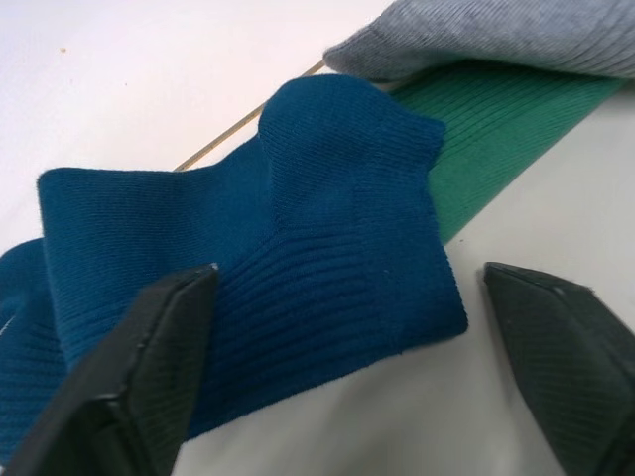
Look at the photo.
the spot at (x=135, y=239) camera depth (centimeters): 10
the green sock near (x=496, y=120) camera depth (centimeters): 11
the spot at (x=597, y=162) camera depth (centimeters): 11
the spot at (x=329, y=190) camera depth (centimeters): 10
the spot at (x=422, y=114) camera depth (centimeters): 12
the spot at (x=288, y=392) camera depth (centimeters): 9
